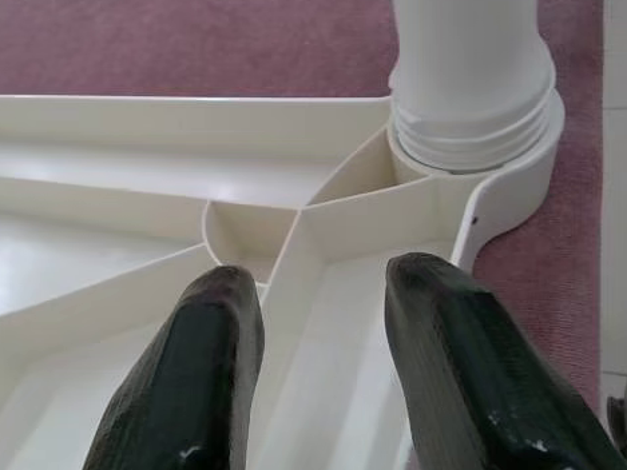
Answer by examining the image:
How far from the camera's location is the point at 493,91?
0.168 m

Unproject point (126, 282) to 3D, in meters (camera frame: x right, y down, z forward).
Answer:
(-0.072, 0.018, 0.204)

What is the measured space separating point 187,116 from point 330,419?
0.160m

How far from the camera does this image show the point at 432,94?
0.567 ft

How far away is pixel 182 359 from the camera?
0.213 ft

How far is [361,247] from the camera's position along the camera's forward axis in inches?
7.93

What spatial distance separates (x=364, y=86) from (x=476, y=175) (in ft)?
0.365

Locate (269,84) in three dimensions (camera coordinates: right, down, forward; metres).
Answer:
(-0.025, -0.083, 0.301)

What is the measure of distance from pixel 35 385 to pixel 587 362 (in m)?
0.201

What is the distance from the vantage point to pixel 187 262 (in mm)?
206

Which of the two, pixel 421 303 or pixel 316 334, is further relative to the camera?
pixel 316 334

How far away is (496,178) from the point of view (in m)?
0.175

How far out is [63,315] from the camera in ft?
0.673

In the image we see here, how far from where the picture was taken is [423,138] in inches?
7.08

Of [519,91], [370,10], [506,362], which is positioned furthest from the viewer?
[370,10]

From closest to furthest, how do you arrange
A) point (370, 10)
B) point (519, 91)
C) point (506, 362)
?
point (506, 362), point (519, 91), point (370, 10)

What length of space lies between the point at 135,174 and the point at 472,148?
0.533ft

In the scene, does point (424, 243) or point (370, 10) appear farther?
point (370, 10)

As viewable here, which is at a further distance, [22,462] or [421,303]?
[22,462]

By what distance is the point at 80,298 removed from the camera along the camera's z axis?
20.3cm

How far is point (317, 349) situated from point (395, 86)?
0.091 m

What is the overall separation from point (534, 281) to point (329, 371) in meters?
0.078

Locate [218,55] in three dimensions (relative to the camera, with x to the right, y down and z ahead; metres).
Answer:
(-0.060, -0.113, 0.339)
